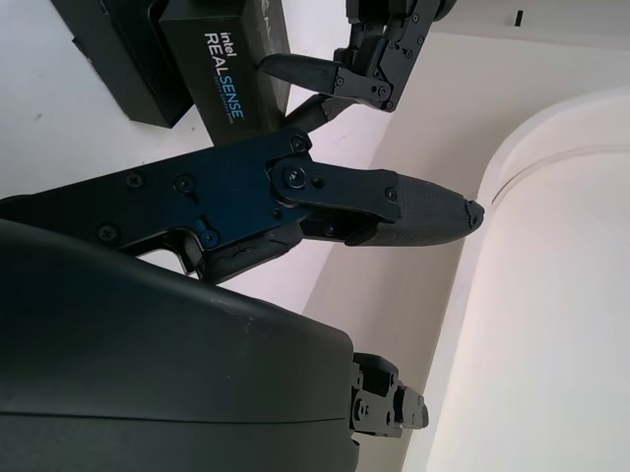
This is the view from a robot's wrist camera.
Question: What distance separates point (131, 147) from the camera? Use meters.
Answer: 0.267 m

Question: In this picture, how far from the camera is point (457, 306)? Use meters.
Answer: 0.754 m

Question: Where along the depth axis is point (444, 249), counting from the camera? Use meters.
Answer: 1.015 m

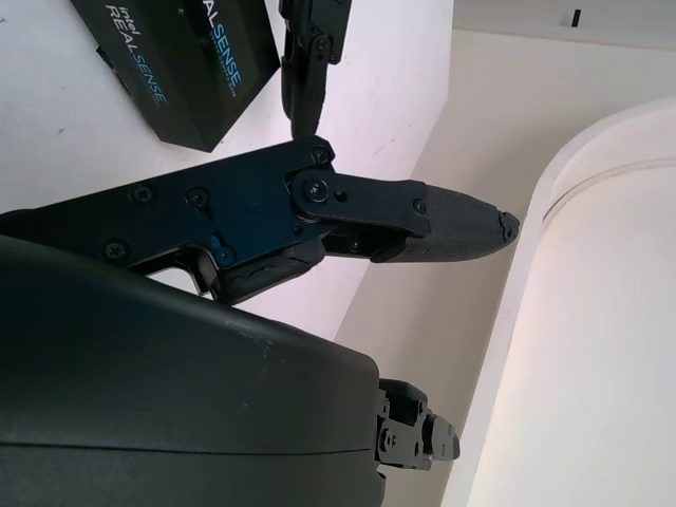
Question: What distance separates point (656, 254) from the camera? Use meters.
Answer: 0.914 m

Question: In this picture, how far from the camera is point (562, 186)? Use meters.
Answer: 1.007 m

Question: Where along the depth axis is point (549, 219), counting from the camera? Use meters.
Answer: 1.007 m

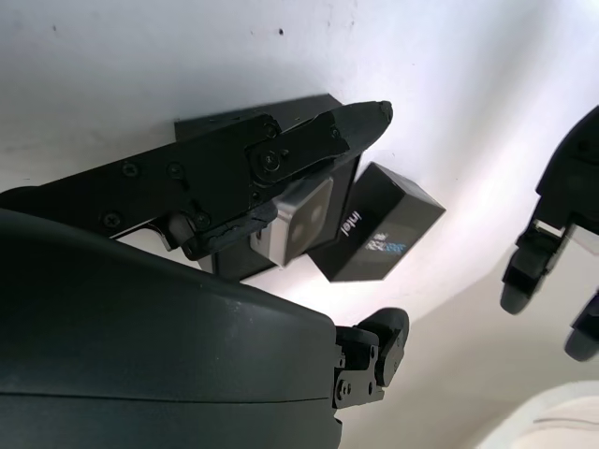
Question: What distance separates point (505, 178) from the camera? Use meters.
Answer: 0.474 m

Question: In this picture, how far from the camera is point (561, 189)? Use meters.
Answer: 0.224 m

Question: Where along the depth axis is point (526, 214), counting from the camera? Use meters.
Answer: 0.693 m

